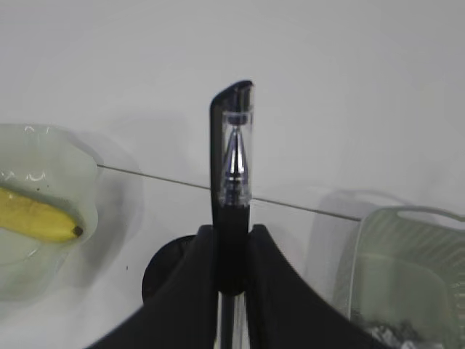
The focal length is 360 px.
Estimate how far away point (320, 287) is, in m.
0.396
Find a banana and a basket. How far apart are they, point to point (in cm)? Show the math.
Banana: pixel (35, 216), depth: about 37.4 cm
Basket: pixel (407, 247), depth: about 39.7 cm
Offset in the image plane: about 40.0 cm
Depth offset = 39.7 - 37.4 = 2.3 cm
Distance = sqrt(offset in the image plane^2 + depth offset^2) = sqrt(40.0^2 + 2.3^2) = 40.1 cm
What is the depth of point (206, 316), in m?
0.070
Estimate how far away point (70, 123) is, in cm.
49.5
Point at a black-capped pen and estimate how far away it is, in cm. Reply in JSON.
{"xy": [232, 161], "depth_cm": 10.5}
